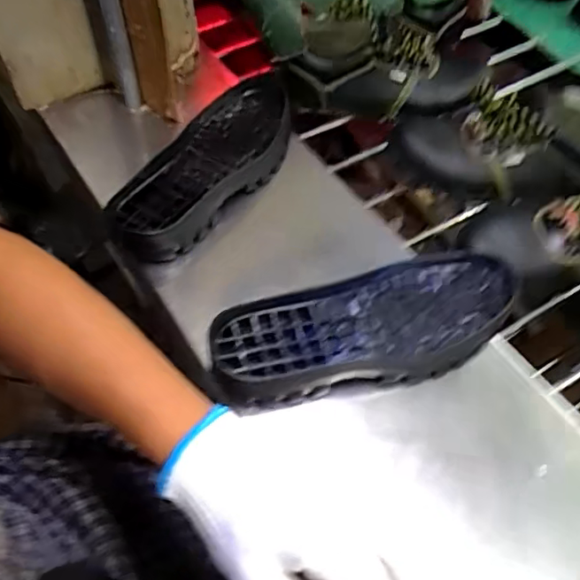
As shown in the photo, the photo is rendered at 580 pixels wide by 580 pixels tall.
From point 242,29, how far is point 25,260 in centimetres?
52.1

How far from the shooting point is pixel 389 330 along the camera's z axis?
0.511m

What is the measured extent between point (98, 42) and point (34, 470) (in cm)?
46.3

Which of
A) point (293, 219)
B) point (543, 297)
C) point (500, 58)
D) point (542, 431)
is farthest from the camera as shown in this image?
point (500, 58)

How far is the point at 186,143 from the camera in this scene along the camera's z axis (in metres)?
0.600

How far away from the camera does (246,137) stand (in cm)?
64.6

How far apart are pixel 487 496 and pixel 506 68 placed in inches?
24.72

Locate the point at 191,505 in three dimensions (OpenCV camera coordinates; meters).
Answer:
(-0.063, 0.139, 0.372)

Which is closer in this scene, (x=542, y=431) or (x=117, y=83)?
(x=542, y=431)

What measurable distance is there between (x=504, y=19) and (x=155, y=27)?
52.5 centimetres

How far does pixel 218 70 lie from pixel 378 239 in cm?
29.9

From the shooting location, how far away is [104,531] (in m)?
0.503

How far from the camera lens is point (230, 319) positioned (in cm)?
49.7

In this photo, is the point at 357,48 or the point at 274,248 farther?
the point at 274,248

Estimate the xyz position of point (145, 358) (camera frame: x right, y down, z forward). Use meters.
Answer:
(-0.102, 0.048, 0.411)

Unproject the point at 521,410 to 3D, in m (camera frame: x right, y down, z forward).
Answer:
(0.191, 0.099, 0.475)

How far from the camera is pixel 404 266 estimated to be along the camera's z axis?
1.812 ft

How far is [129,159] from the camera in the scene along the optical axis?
69.1 centimetres

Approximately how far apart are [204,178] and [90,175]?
157 mm

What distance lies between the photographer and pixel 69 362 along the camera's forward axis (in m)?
0.396

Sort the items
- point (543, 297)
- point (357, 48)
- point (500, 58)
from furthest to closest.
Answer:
point (500, 58) → point (357, 48) → point (543, 297)

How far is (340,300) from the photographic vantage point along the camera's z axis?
0.522m

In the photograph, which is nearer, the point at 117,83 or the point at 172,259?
the point at 172,259
